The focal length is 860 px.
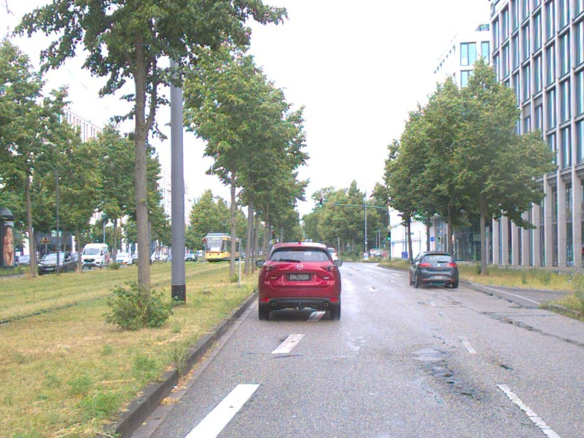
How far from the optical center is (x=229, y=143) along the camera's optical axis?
111 feet

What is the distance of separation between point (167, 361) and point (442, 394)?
126 inches

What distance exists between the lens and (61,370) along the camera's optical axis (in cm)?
950

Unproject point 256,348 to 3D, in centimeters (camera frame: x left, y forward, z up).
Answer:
(56, 1347, -193)

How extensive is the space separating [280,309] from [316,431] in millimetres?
11392

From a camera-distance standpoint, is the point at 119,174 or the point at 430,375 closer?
the point at 430,375

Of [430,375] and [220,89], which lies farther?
[220,89]

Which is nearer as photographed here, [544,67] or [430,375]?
[430,375]

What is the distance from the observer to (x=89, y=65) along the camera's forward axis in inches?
671

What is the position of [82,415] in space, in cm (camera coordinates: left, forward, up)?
(165, 686, -148)

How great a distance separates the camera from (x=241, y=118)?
3417cm

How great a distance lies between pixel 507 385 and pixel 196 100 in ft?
88.1

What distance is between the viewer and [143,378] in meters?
8.81

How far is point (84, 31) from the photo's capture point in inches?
564

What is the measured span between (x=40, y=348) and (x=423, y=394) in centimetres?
585

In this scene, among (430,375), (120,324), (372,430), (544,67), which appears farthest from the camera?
(544,67)

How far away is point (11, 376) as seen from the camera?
9536 millimetres

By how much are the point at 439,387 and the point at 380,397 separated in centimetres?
86

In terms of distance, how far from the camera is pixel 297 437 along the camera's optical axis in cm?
670

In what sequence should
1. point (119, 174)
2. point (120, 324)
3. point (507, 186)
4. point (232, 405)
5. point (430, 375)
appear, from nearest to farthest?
point (232, 405)
point (430, 375)
point (120, 324)
point (507, 186)
point (119, 174)

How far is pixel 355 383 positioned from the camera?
9.96 metres

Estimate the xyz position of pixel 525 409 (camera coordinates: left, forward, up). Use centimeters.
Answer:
(-225, 820, -175)

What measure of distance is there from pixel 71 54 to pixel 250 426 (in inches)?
357
